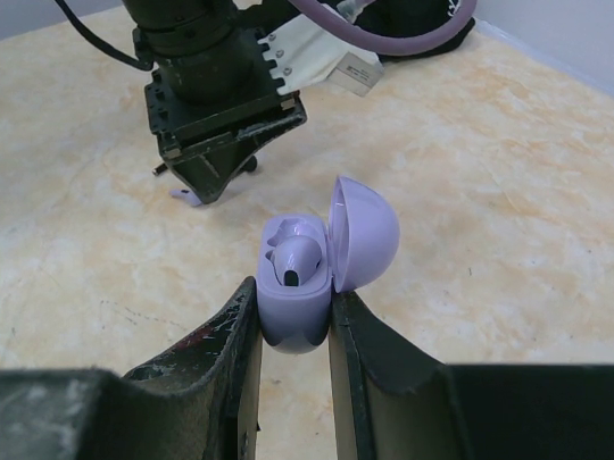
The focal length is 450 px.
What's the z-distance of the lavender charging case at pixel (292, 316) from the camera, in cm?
11.5 centimetres
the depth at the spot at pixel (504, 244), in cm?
37.2 centimetres
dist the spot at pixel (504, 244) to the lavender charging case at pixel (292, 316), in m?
0.308 metres
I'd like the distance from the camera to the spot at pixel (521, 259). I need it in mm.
363 millimetres
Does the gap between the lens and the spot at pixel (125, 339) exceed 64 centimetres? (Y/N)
N
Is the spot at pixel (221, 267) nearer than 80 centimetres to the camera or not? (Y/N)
Y
